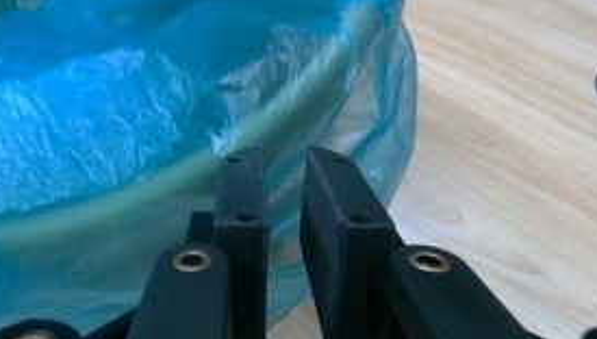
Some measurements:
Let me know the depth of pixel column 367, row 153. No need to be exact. The camera is separated from pixel column 367, row 153 by 17 cm.
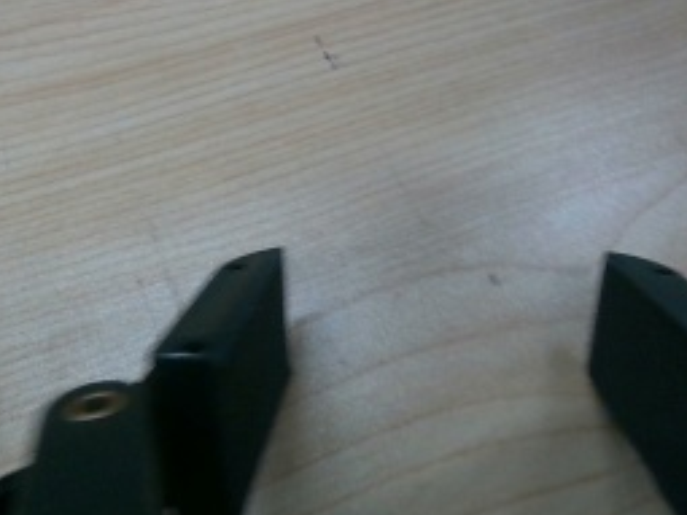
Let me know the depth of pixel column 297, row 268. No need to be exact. The camera is separated from pixel column 297, row 268 by 12 cm.
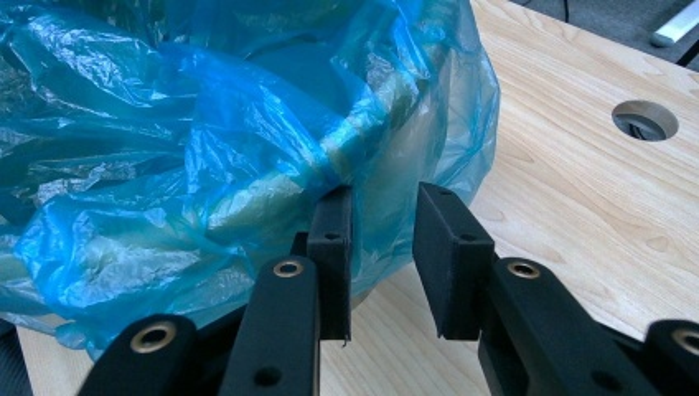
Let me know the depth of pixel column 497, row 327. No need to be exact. The camera is separated from pixel column 497, row 327 by 7 cm.
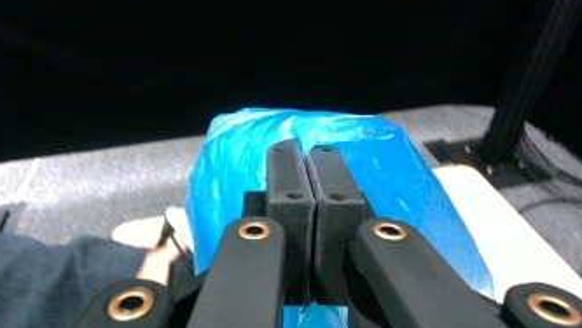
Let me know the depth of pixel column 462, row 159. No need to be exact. The camera is separated from pixel column 462, row 159 by 159 cm.
